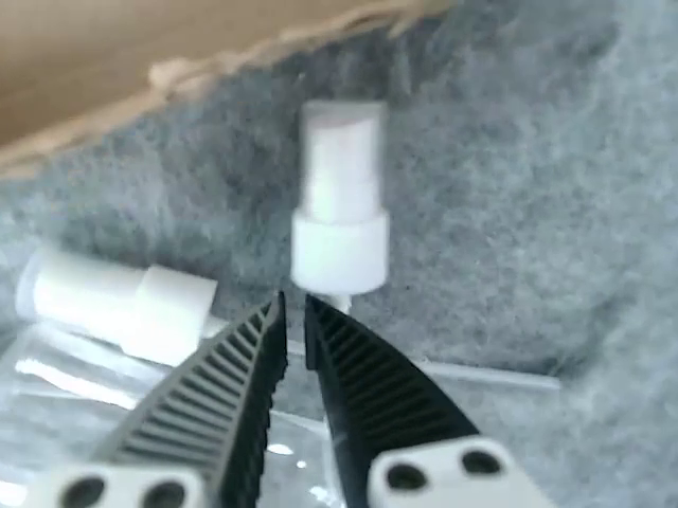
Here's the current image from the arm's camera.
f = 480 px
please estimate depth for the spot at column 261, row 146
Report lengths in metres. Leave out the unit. 0.115
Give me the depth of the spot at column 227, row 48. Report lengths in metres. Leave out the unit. 0.107
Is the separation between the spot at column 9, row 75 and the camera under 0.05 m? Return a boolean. False
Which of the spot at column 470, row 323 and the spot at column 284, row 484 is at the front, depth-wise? spot at column 470, row 323
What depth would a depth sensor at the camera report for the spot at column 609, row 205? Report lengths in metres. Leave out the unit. 0.121
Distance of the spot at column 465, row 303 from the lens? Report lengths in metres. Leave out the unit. 0.129
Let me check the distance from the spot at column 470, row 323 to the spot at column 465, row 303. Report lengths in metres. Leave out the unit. 0.006
